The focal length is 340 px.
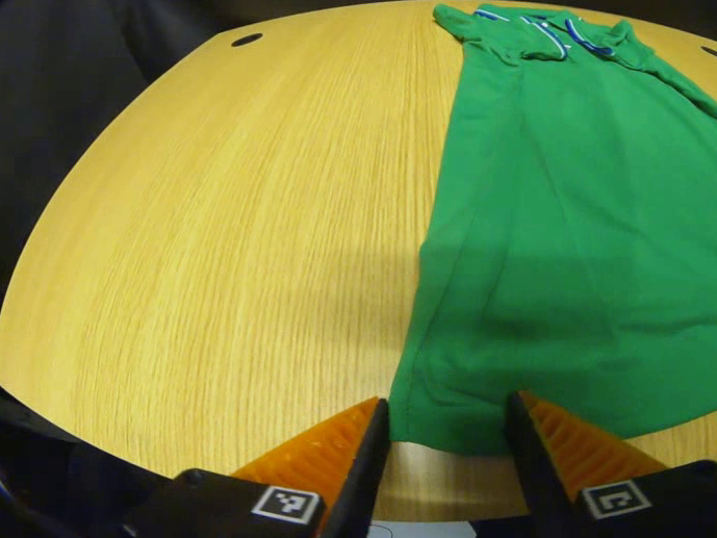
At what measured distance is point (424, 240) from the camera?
0.573 feet

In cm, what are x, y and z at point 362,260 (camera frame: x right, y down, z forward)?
(0.2, -0.5, 17.8)

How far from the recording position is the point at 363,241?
0.603 feet

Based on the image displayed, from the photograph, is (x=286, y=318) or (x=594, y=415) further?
(x=286, y=318)

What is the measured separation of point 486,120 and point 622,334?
0.190 m

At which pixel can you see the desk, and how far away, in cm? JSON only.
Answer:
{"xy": [220, 228], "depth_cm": 21.3}

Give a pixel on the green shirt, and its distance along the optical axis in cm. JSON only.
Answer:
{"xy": [604, 228], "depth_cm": 14.7}

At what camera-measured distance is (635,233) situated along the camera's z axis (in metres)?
0.139

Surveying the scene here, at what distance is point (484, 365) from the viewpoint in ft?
0.445

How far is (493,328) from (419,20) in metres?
0.469

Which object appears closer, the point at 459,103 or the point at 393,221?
the point at 393,221

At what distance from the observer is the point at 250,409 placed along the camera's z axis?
0.511 ft

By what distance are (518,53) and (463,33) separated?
0.286 ft

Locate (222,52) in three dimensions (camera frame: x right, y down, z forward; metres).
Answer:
(-0.263, -0.394, 0.417)

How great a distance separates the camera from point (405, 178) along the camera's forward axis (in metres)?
0.198

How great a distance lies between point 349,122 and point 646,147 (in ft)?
0.764

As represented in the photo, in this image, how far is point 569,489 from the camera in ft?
0.195

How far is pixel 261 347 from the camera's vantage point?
169mm
